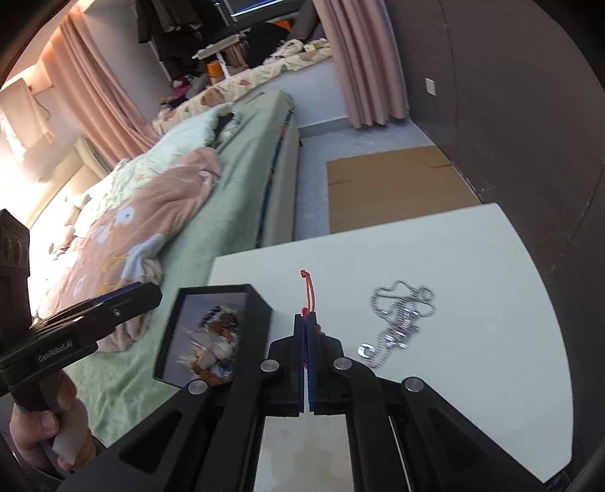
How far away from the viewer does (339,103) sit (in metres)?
1.372

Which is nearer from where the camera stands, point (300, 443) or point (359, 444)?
point (359, 444)

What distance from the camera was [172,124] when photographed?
1.447 m

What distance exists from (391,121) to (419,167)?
685mm

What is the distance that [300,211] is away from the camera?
3.575ft

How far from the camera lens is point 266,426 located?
7.37 inches

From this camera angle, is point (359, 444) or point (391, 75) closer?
point (359, 444)

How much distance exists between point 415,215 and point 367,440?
0.951 m

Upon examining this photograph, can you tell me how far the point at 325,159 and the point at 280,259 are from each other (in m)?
1.181

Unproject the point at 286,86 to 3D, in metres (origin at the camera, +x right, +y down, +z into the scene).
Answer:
(-0.110, -1.190, 1.279)

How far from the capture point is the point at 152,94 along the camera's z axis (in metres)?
1.451

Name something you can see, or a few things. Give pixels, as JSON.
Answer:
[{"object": "red string bracelet", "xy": [308, 290]}, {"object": "silver chain necklace", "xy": [401, 322]}]

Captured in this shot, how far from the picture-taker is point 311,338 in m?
0.095

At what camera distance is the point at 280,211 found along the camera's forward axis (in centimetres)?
75.4

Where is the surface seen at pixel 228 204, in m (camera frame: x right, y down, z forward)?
(-0.161, -0.121, 0.484)

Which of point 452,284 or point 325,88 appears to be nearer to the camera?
point 452,284

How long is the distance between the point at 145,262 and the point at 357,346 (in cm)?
38.6

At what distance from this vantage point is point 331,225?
0.970 metres
